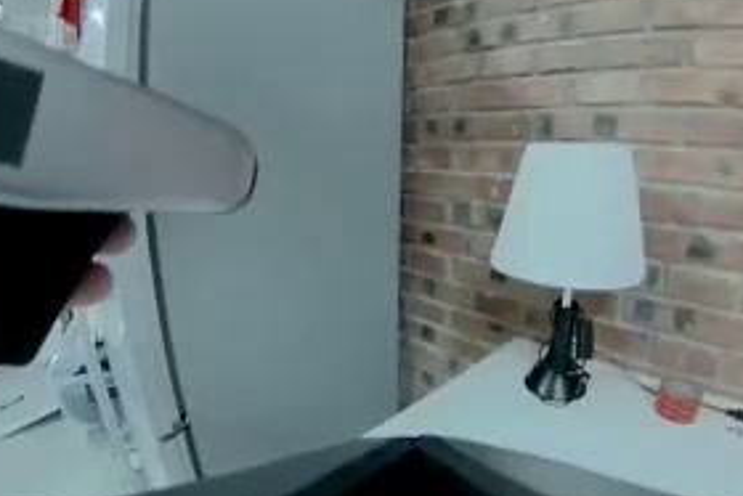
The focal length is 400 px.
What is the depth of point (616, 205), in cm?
46.2
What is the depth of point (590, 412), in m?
0.53
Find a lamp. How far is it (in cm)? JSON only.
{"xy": [571, 232], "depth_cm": 46.5}
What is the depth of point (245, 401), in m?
0.62
